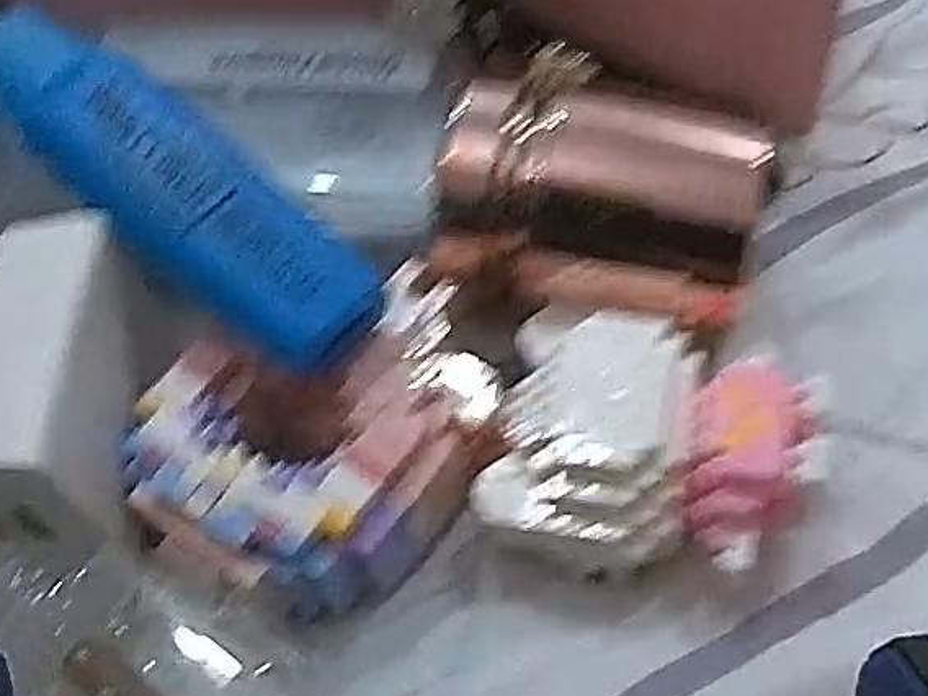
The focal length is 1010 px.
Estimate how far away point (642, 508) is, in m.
0.147
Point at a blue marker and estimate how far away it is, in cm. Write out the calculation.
Position in the image: (183, 187)
Opposite edges: (118, 243), (221, 128)
Size in the image = √((221 − 118)² + (243 − 128)²) = 154 px
True size ≈ 2.7 cm
Depth = focal length × true size / size in the image = 1010 × 2.7 / 154 = 17.7 cm
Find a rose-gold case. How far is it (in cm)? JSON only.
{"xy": [608, 187], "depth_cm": 16.5}
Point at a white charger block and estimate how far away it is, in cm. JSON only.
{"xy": [36, 370], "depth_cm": 14.7}
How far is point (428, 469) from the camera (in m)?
0.151
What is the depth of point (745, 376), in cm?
15.3
